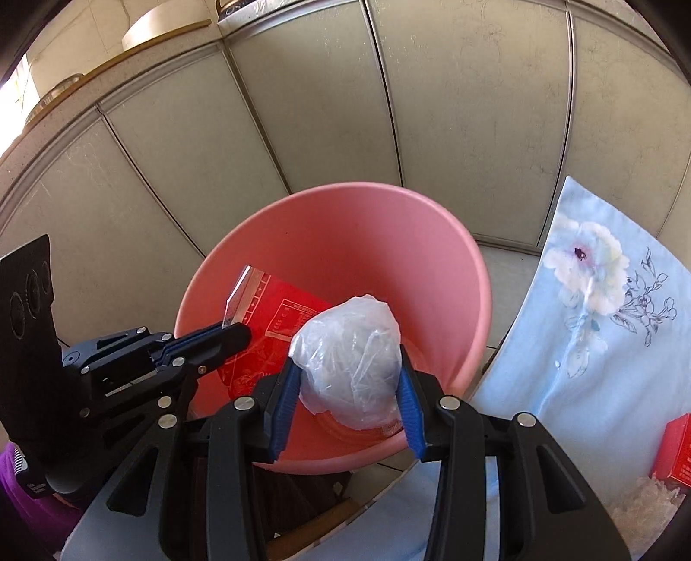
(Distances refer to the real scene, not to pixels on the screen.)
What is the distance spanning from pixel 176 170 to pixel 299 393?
0.579 meters

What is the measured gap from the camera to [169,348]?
0.402 ft

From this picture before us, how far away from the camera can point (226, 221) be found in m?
0.630

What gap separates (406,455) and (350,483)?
0.137 metres

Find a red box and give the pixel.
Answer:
[674,449]

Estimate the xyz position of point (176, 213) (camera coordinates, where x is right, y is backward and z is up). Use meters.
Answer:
(-0.375, -0.488, 0.156)

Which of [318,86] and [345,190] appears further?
[318,86]

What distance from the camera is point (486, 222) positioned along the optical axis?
24.89 inches

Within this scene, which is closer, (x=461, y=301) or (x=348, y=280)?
(x=461, y=301)

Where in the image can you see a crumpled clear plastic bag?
[349,345]

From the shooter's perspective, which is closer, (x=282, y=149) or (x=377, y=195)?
(x=377, y=195)

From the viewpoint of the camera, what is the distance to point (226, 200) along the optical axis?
61.3 centimetres

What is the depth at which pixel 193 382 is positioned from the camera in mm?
111

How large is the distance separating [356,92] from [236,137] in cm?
32.8

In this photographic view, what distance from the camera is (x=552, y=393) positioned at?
9.7cm

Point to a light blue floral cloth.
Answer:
[604, 323]

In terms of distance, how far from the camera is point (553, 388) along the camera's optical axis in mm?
98

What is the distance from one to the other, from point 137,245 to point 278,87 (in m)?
0.495

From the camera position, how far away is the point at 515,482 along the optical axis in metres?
0.045

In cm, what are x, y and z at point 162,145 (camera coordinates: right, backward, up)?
(-38.7, -40.3, 29.3)
